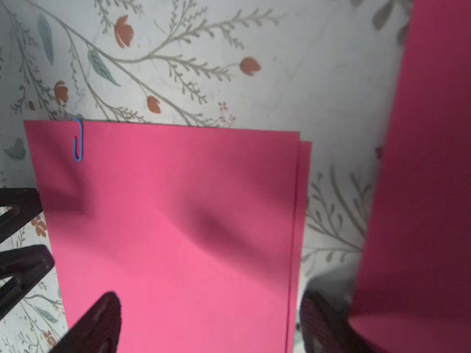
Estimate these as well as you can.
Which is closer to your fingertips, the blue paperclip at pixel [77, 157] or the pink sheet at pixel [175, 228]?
pink sheet
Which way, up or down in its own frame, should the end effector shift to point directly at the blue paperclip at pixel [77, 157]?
up
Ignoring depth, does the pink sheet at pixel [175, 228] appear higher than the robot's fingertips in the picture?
yes
